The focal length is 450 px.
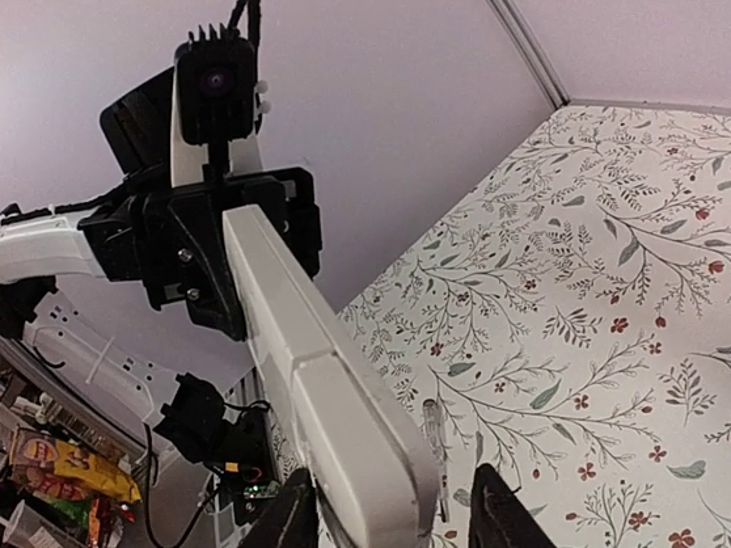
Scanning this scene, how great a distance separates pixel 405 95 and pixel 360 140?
0.106 metres

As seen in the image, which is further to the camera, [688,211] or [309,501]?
[688,211]

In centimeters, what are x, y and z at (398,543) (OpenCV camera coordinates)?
(0.5, 4.7, 6.9)

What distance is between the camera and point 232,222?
0.158 metres

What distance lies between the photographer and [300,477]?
89mm

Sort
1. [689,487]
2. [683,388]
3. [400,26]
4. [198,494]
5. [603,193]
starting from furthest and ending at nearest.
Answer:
[400,26], [198,494], [603,193], [683,388], [689,487]

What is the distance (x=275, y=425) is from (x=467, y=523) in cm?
34.6

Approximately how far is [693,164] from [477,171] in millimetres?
401

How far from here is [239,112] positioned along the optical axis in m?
0.194

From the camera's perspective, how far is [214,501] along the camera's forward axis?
0.547 m

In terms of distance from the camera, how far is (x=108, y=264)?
31.6 cm

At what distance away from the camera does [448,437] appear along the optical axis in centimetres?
39.3

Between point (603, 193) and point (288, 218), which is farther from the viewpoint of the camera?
point (603, 193)

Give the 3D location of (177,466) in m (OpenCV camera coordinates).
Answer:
(-0.327, 0.333, 0.683)

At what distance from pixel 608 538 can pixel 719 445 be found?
98 millimetres

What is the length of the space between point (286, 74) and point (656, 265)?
0.549 meters

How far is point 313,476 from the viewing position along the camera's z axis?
3.67 inches

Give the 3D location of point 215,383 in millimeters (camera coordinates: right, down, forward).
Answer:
(-267, 195, 752)

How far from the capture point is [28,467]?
1.914 feet

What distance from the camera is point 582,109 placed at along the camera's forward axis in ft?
2.117

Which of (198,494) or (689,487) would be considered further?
(198,494)

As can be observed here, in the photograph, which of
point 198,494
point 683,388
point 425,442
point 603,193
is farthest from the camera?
point 198,494

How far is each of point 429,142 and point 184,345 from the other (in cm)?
53.5
